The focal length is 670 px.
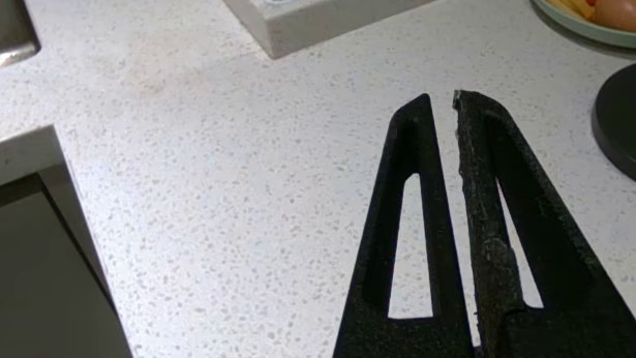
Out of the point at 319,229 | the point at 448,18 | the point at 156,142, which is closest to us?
the point at 319,229

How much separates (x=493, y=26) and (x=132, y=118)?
306 millimetres

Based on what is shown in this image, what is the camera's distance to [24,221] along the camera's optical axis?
58.2 centimetres

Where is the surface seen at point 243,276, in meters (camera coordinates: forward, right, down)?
(0.409, -0.043, 0.057)

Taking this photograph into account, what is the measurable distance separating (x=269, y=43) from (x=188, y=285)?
225mm

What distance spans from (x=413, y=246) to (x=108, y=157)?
23.1 centimetres

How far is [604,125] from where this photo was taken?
0.45 metres

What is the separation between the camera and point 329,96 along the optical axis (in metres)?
0.52

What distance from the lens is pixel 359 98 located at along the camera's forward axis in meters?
0.51

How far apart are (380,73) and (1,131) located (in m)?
0.29

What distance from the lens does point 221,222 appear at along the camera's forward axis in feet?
1.45

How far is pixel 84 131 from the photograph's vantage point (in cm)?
51.7

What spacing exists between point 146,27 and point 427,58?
0.26 metres

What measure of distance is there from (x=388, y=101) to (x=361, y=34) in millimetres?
96

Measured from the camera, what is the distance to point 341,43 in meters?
0.56

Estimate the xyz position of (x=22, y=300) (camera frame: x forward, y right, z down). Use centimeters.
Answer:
(64.2, -26.1, 10.7)

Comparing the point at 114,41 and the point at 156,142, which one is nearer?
the point at 156,142

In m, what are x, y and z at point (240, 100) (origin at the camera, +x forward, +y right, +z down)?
(0.523, -0.058, -0.061)

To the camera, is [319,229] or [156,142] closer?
[319,229]

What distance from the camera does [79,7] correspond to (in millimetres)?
645

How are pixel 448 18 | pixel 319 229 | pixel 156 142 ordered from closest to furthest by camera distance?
pixel 319 229, pixel 156 142, pixel 448 18

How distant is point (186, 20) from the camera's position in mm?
613
